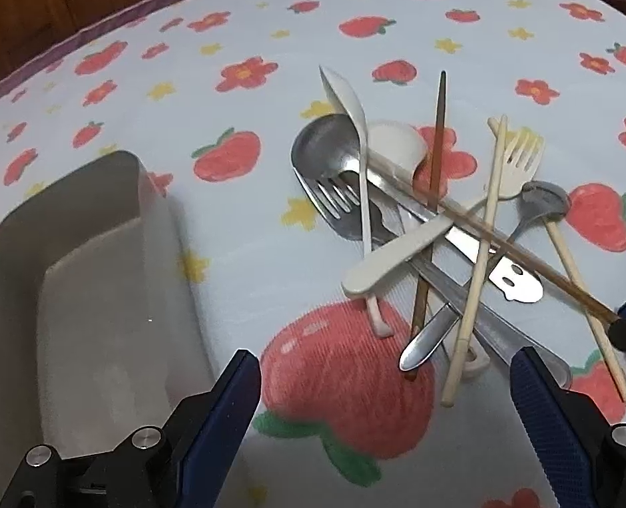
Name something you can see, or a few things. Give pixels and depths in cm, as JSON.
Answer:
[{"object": "white cloth", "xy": [520, 29], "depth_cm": 31.5}, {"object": "metal tray", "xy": [74, 302], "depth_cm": 22.4}]

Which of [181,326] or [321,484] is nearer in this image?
[321,484]

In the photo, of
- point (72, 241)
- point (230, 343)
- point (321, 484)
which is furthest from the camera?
point (72, 241)

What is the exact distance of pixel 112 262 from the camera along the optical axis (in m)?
0.236

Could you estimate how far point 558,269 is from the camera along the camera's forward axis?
179 mm

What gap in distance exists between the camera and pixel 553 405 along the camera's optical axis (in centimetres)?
7.8

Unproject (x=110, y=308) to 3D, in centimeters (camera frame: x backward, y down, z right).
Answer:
(-21.7, 3.1, -11.9)

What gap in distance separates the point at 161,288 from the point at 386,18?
33.9 cm

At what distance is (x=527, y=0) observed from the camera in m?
0.357

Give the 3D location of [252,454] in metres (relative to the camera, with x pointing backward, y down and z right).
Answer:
(-0.162, 0.086, -0.029)

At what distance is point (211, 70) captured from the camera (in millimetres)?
349

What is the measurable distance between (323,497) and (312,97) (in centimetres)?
25.9

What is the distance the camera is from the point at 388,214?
21.5 centimetres

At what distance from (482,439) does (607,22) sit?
1.509 feet

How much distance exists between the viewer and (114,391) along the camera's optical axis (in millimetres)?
188

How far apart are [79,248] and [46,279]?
1.32 inches

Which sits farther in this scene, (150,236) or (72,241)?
(72,241)

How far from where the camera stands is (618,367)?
0.144 meters
